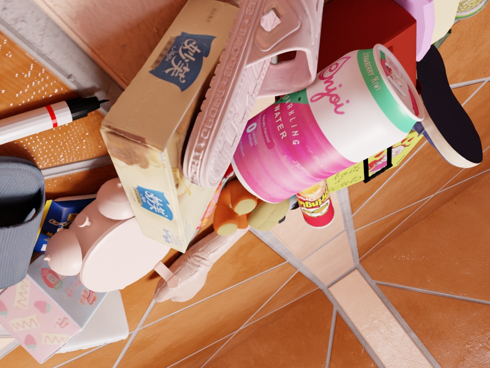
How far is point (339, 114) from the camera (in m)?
0.394
